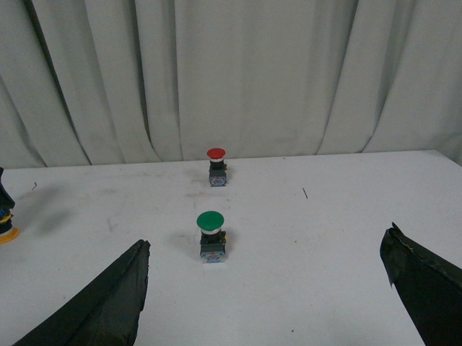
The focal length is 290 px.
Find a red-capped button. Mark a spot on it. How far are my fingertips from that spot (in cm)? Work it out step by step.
Where the fingertips would meet: pixel (254, 241), depth: about 10.0 cm
Red-capped button: pixel (215, 153), depth: about 58.3 cm
Ahead = object depth - fingertip depth = 58.3 - 10.0 = 48.3 cm
Right of the fingertips: about -4.1 cm
Down from the fingertips: about -7.0 cm
Distance = sqrt(ahead^2 + right^2 + down^2) = sqrt(48.3^2 + (-4.1)^2 + (-7.0)^2) = 49.0 cm
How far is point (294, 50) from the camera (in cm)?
55.8
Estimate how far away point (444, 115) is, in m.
0.656
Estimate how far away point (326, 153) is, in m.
0.709
